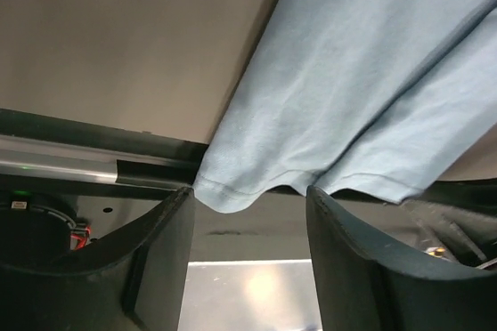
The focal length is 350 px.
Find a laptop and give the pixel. not visible
